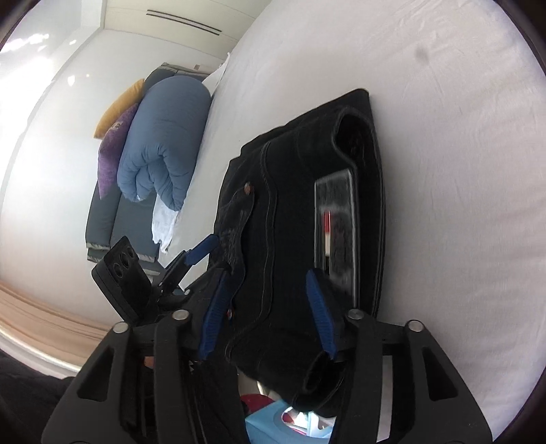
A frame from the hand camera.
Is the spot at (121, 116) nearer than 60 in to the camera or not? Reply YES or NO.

YES

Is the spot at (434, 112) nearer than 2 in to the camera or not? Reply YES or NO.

NO

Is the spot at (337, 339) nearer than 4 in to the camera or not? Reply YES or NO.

YES

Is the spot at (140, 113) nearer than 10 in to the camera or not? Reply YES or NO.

NO

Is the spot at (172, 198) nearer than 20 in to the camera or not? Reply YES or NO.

NO

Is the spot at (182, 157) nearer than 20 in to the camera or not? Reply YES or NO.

NO

